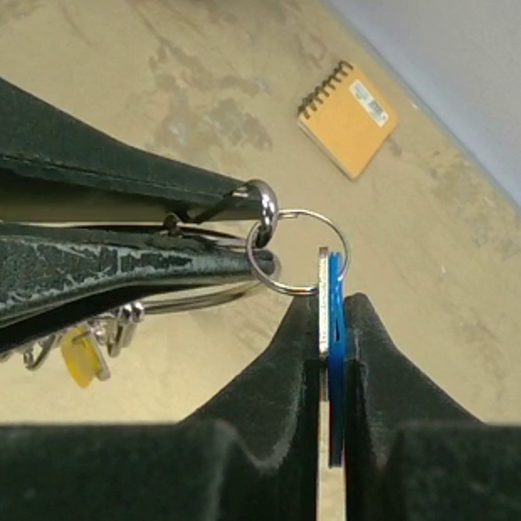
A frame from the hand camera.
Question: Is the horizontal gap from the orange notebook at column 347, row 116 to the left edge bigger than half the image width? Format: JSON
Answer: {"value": "yes"}

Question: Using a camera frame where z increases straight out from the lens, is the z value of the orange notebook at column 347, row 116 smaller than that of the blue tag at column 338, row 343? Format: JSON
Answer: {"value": "no"}

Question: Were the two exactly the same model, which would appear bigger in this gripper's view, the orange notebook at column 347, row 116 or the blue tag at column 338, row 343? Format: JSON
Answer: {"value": "the blue tag"}

